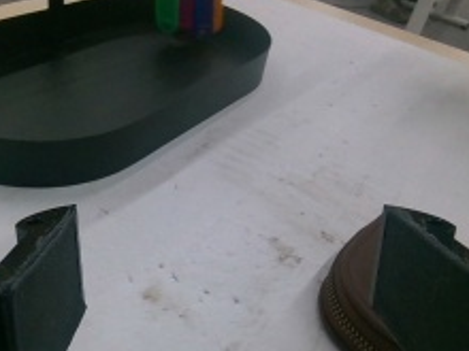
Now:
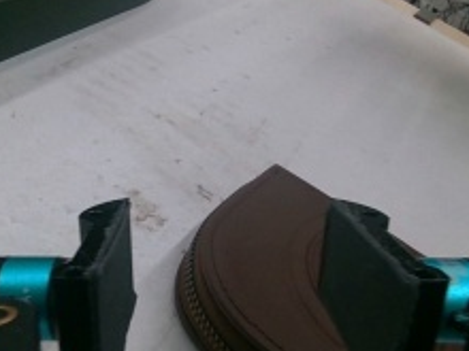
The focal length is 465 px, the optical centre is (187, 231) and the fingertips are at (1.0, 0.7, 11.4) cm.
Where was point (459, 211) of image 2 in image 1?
out of view
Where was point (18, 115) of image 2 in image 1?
[179, 187]
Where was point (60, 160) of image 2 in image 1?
[216, 218]
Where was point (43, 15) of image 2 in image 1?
[187, 112]
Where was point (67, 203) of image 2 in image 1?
[227, 249]
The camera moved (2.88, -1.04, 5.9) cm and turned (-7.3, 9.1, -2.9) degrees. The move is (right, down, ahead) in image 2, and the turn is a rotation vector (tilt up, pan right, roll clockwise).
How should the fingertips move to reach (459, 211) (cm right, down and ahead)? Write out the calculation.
Match in image 1: out of view, so can't triangulate
Estimated depth ≈ 25.5 cm
Right of the camera = (x - centre x) * depth / focal length = (459 - 187) * 25.5 / 465 = 14.9 cm
Down from the camera = (y - centre y) * depth / focal length = (211 - 231) * 25.5 / 465 = -1.1 cm
From the fingertips = (right, down, depth) - fingertips = (14.9, -1.1, 25.5) - (1.0, 0.7, 11.4) = (13.9, -1.8, 14.1) cm
Between the fingers? no
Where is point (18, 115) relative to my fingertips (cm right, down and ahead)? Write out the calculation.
Match in image 1: (179, 187)
Lens distortion: small
Without the rotation = (179, 187) rotated by (7.3, -9.1, 2.9) degrees = (107, 123)
Parallax in x = 107 - 18 = 89 px
Pixels from centre = 107 - 187 = -80 px
Depth = (focal length * move right - pixels from centre * move ahead) / parallax = (465 * 2.88 - (-80) * 5.9) / 89 = (1339.2 - (-472)) / 89 = 1811.2 / 89 = 20.4 cm
Right of the camera = (x - centre x) * depth / focal length = (18 - 187) * 20.4 / 465 = -7.4 cm
Down from the camera = (y - centre y) * depth / focal length = (115 - 231) * 20.4 / 465 = -5.1 cm
From the fingertips = (right, down, depth) - fingertips = (-7.4, -5.1, 20.4) - (1.0, 0.7, 11.4) = (-8.4, -5.8, 9.0) cm
Between the fingers? no
